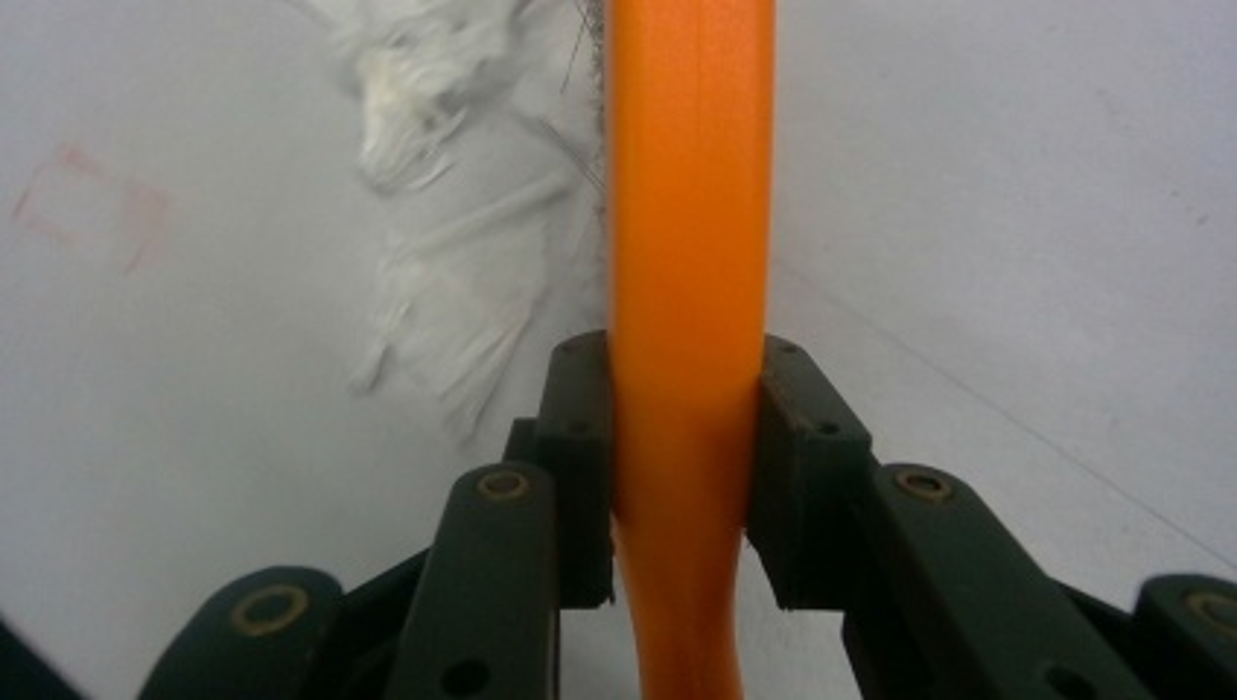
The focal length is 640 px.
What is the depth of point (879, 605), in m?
0.070
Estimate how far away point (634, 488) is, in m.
0.091
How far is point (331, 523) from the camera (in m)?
0.167
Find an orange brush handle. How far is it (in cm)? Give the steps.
Position in the image: (689, 103)
Endpoints: (614, 349), (759, 349)
Apparent size = 759 - 614 = 145 px
Actual size ≈ 2.0 cm
Depth = focal length · actual size / apparent size = 640 · 2.0 / 145 = 8.8 cm
